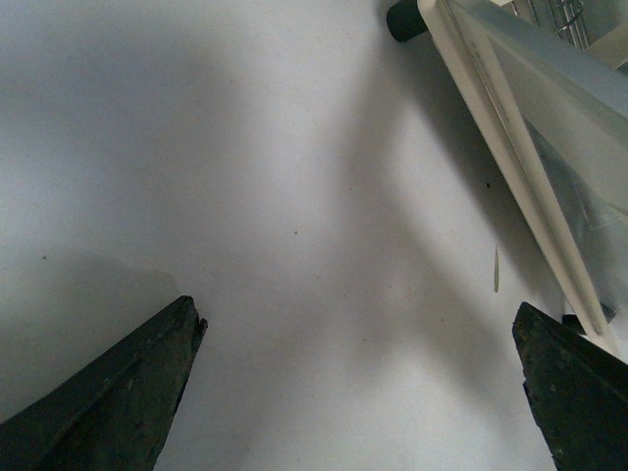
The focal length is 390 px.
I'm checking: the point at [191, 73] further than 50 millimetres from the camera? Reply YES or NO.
YES
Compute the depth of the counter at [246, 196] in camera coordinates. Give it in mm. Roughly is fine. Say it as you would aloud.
one hundred twenty-one millimetres
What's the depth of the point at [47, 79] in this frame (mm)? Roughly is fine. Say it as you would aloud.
eighty-five millimetres
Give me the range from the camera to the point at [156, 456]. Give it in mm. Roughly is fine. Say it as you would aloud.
eighty-two millimetres
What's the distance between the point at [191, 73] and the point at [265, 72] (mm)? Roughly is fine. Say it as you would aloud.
thirty millimetres
